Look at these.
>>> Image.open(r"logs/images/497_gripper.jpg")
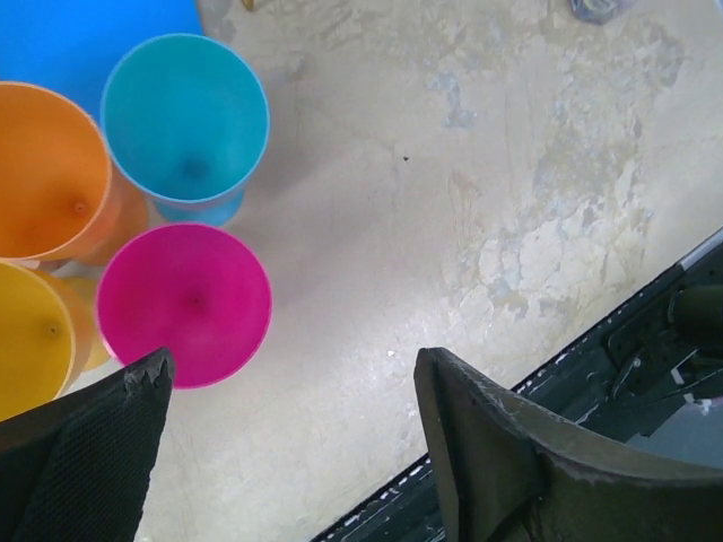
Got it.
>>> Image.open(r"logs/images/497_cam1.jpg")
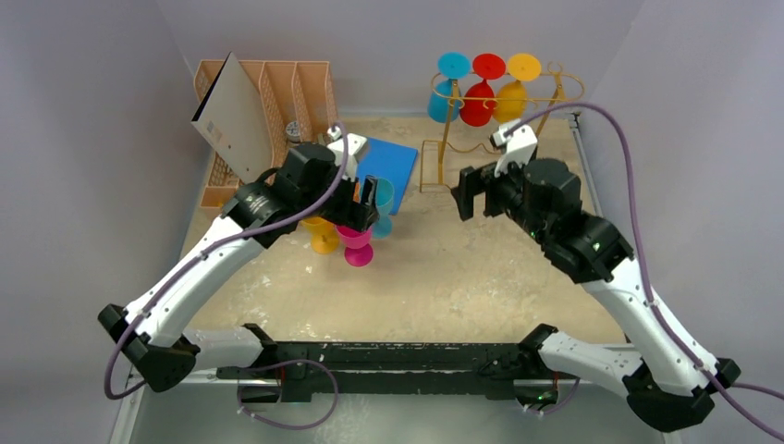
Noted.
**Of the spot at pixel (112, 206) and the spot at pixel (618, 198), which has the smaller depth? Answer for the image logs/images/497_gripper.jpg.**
The spot at pixel (112, 206)

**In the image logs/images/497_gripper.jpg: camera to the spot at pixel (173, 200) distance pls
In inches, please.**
~9 in

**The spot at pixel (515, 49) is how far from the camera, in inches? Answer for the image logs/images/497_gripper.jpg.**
~19 in

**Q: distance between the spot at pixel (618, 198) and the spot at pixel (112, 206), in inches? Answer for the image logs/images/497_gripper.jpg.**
~19 in

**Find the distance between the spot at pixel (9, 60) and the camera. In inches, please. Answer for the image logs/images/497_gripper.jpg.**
~14 in

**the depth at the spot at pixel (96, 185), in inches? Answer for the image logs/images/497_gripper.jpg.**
~12 in

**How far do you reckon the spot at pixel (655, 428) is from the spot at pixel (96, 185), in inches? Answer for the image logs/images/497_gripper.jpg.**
~22 in

